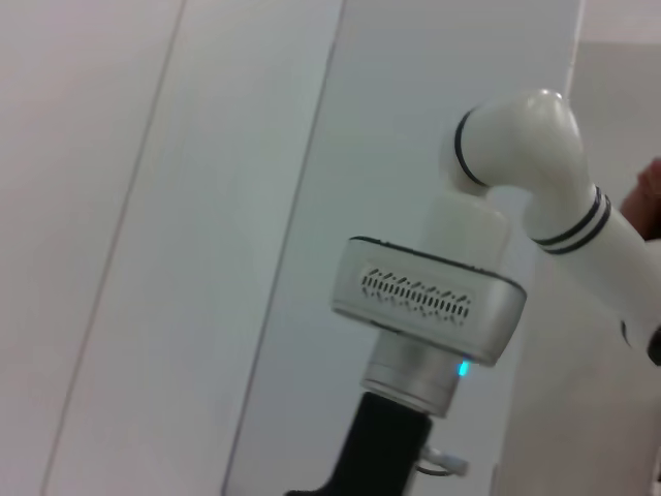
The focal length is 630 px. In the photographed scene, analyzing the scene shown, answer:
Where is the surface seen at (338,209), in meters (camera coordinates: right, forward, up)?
(0.024, 1.032, 0.068)

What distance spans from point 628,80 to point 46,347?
1.761 meters

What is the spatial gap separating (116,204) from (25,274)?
5.02 inches

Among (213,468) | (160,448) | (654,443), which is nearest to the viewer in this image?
(160,448)

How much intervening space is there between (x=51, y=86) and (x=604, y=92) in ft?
5.491

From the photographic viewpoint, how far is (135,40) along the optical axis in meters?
0.659

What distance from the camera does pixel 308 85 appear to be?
3.403 ft

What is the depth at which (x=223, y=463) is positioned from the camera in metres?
0.977

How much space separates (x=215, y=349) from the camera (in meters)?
0.902

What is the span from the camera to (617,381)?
169.1cm

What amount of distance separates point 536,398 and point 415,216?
3.211ft

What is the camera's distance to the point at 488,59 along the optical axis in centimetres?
101.2

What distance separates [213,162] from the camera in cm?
82.1

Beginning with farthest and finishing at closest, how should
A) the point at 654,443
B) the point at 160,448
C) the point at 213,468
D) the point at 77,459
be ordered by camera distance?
the point at 654,443 → the point at 213,468 → the point at 160,448 → the point at 77,459

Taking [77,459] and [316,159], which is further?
[316,159]

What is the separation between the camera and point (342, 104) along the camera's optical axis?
106.7 cm

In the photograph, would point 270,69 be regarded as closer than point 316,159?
Yes

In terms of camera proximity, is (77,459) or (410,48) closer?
(77,459)

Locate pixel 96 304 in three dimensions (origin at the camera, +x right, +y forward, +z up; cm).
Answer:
(-23.8, 66.5, -5.6)

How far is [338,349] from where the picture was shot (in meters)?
0.986

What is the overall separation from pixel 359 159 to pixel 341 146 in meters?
0.042

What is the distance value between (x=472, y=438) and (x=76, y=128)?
0.666m

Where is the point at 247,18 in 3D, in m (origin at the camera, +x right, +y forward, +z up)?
(-0.102, 0.845, 0.311)
